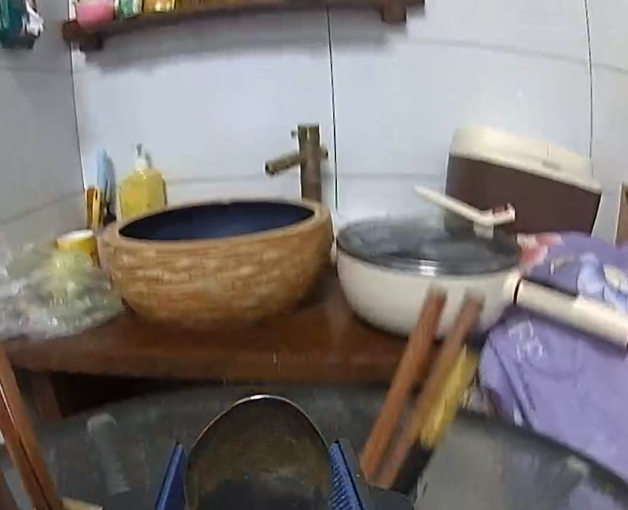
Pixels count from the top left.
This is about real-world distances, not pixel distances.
**Any idea how far point (x=271, y=37) is from point (x=170, y=275)?**
23.4 inches

**Using depth, how far is point (x=117, y=348) from point (x=387, y=5)?**
32.0 inches

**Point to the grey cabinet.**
Not in frame

**Tell me if the worn metal spoon is beyond 10 inches from the camera.**
No

